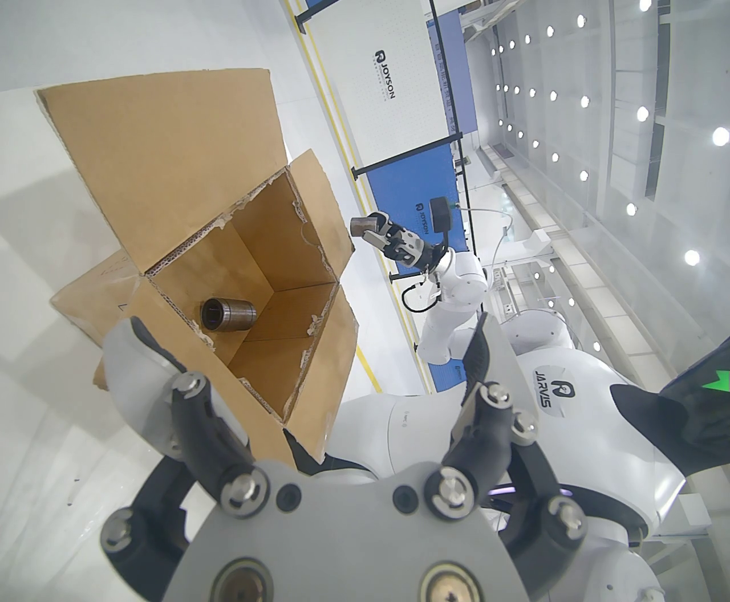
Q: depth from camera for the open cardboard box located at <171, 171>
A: 0.7 feet
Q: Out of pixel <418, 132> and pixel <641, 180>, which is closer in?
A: pixel <418, 132>
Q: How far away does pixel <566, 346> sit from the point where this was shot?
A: 1.7 feet
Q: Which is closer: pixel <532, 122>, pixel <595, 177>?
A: pixel <595, 177>
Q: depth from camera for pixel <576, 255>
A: 18.2 feet
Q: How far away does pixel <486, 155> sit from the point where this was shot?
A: 22.1 feet
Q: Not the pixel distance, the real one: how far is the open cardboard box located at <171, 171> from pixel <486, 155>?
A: 27.3 feet
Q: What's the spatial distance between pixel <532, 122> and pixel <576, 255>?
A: 10.8 feet
